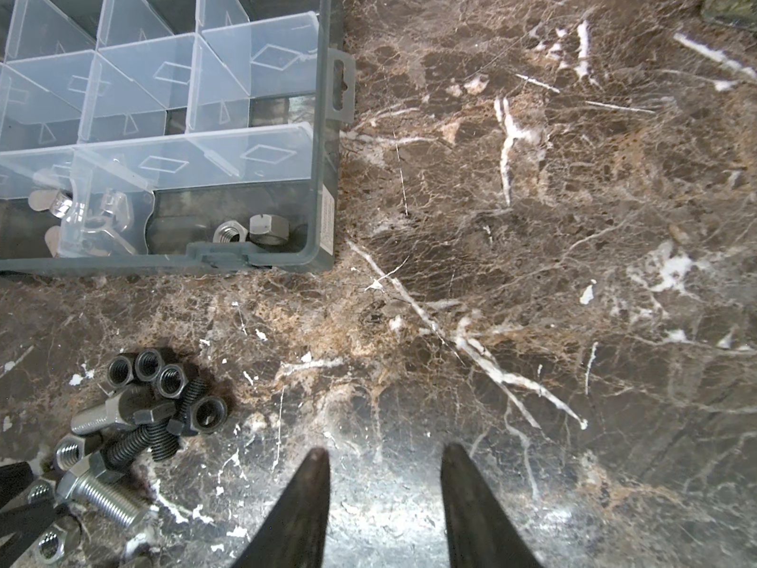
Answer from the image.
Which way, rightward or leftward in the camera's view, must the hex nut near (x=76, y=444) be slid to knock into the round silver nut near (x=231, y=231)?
rightward
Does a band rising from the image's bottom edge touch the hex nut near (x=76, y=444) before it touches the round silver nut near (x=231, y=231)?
yes
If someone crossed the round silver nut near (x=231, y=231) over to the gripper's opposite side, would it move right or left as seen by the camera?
right
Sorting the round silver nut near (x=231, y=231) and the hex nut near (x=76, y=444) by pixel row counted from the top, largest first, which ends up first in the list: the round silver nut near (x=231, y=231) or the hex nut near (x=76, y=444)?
the hex nut
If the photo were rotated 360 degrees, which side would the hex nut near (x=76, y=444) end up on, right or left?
left
